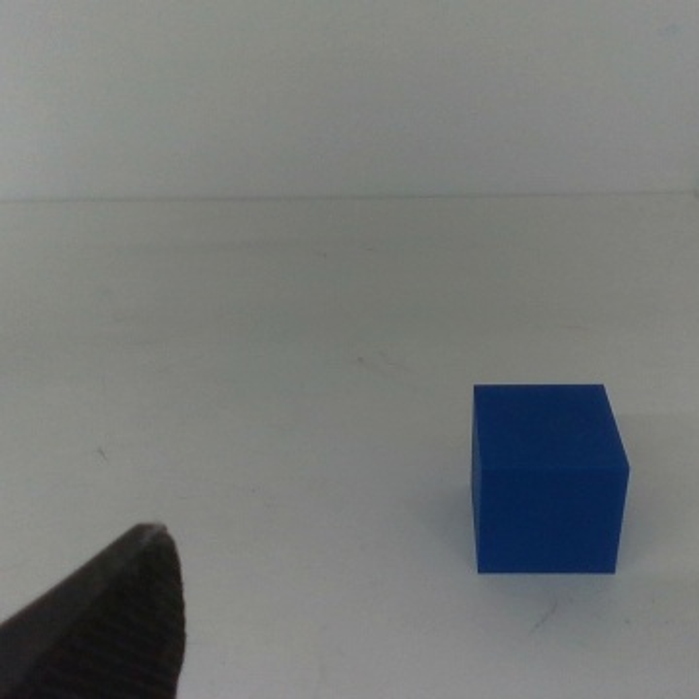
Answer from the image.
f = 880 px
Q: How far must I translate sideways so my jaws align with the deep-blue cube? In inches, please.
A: right: 1.7 in
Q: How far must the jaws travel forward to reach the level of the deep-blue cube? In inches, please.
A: 6.8 in
